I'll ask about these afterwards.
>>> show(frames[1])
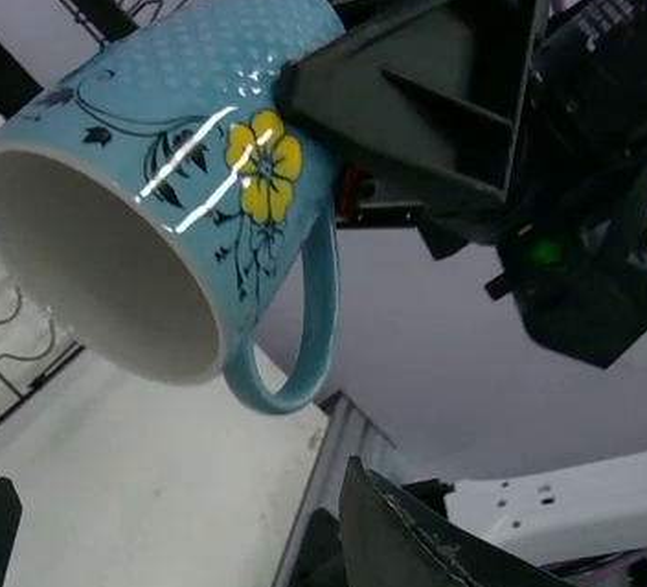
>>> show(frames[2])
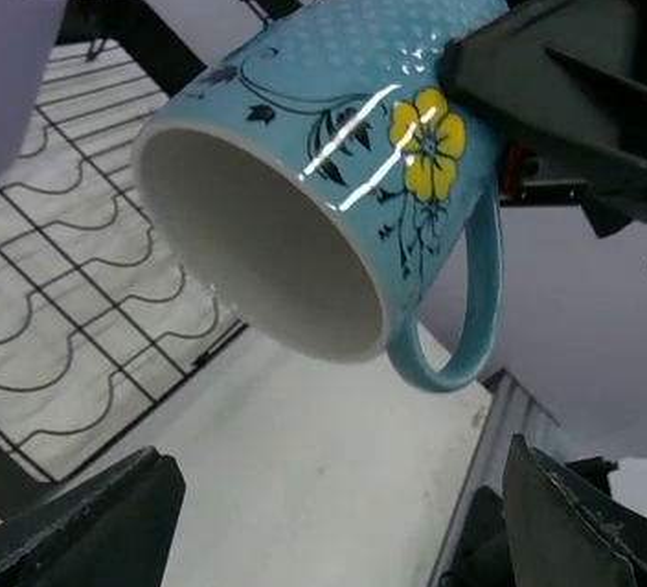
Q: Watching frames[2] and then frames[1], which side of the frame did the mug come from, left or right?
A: Right.
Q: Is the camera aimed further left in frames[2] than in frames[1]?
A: Yes.
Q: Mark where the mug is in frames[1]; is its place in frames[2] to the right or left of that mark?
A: Right.
